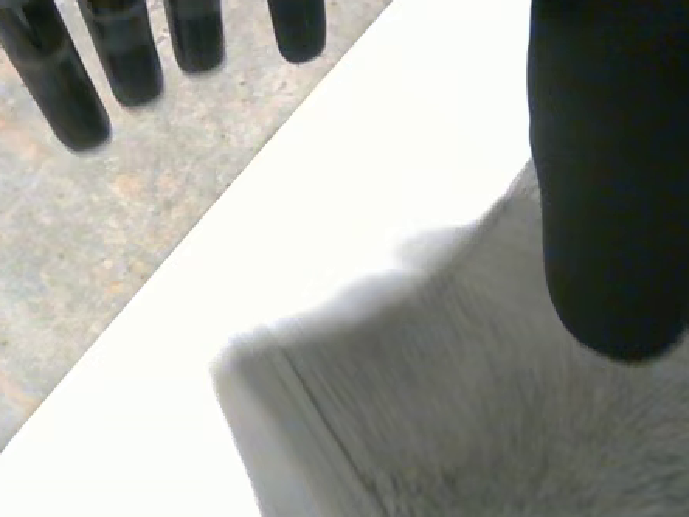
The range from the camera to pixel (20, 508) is 362 millimeters.
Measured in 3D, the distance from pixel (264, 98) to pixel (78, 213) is 184 millimeters.
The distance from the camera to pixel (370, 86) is 443 millimeters.
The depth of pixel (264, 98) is 523 millimeters.
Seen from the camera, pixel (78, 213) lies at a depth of 482 millimeters.
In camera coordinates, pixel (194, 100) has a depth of 500 millimeters.
